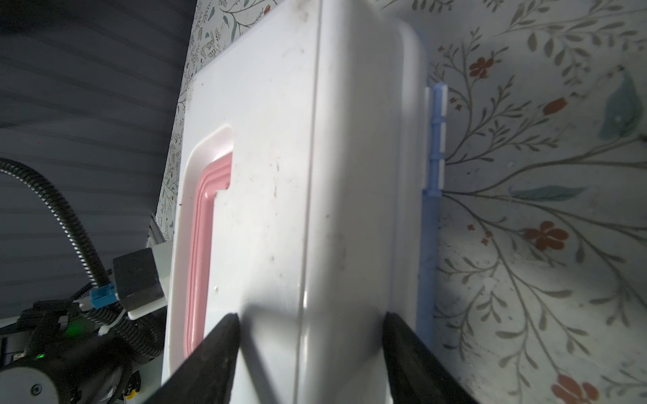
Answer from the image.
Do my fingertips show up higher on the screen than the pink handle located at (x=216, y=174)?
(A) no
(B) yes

(A) no

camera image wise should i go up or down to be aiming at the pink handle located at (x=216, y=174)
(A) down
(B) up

(B) up

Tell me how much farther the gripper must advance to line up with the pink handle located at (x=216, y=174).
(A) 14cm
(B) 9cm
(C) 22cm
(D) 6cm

(D) 6cm

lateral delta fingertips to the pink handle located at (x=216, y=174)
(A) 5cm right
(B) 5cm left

(B) 5cm left

